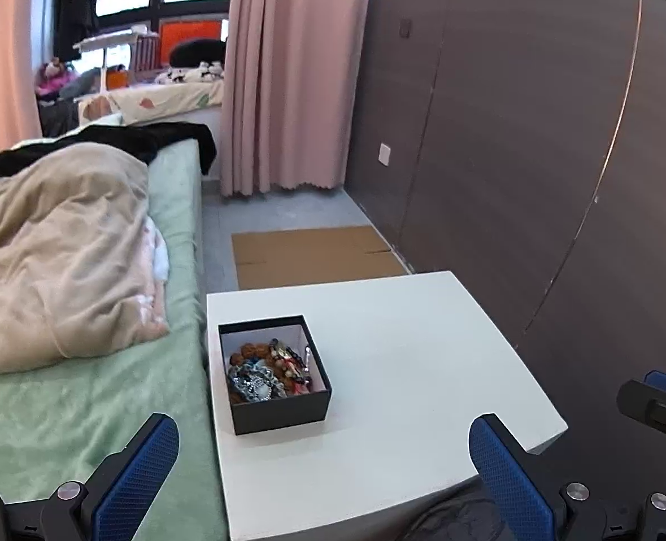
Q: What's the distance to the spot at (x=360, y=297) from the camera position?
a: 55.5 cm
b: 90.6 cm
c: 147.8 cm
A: a
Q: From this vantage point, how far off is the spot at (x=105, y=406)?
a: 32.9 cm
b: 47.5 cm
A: a
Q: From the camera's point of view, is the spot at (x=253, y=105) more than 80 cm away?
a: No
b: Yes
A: b
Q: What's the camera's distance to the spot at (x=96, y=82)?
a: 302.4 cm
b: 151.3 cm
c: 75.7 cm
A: b
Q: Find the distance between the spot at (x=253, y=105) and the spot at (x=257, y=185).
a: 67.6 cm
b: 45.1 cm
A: b
